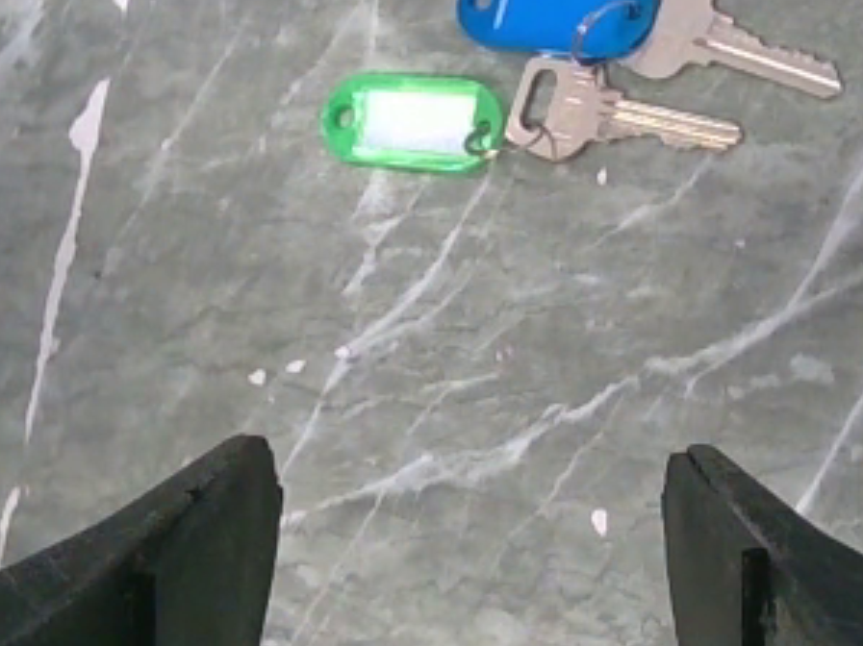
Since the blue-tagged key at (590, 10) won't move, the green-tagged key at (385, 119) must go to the right in the image to meet it.
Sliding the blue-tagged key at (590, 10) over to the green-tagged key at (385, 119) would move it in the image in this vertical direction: down.
